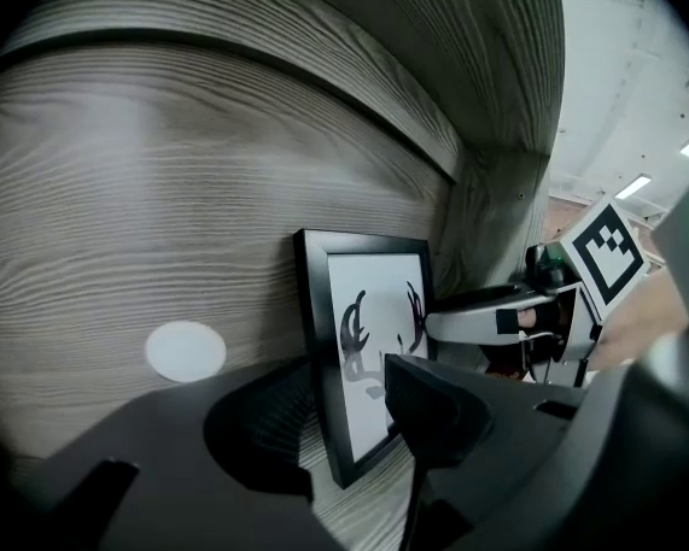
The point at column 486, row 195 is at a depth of 19.1 cm.
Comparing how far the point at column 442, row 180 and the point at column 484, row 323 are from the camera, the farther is the point at column 442, row 180.
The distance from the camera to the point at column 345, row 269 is 11.1 cm.
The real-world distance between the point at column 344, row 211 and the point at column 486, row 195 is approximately 20.9 cm.
